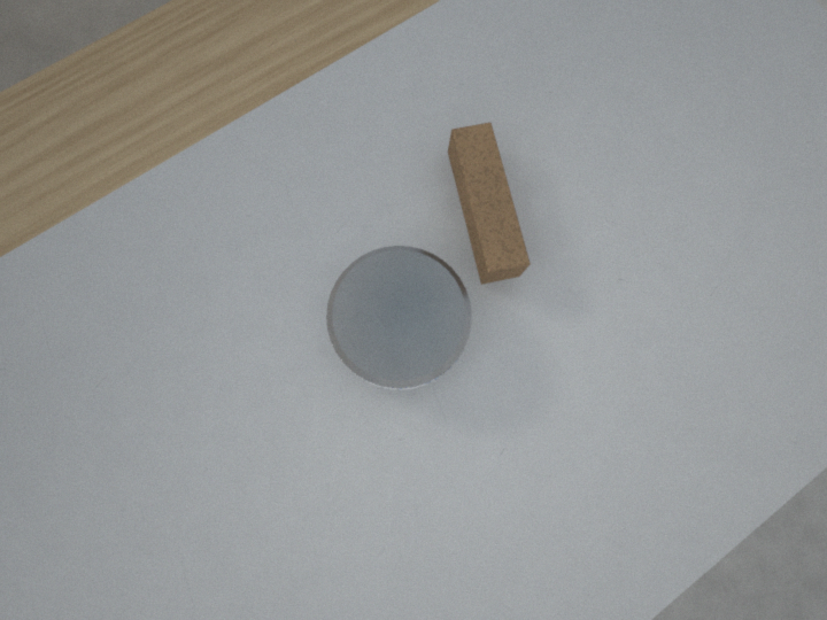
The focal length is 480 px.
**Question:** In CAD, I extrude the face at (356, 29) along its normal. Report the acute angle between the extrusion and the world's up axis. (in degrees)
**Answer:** 0

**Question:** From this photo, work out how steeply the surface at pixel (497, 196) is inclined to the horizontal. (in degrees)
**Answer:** 0

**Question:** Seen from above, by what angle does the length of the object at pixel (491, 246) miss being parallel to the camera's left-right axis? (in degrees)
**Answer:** 78

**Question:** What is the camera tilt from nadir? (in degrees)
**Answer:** 12

